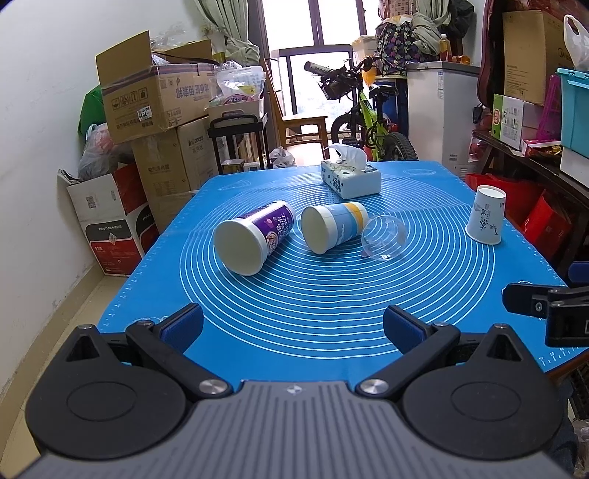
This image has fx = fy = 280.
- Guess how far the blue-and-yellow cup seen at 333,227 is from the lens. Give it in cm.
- About 36.8 centimeters.
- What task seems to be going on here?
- Probably picking up or sorting cups
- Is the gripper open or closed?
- Open
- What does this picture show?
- A gripper faces a blue table surface with white curved lines, holding several cups and a tissue box, in a cluttered room with cardboard boxes and a bicycle behind.
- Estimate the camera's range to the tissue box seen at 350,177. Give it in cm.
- About 52.8 centimeters.
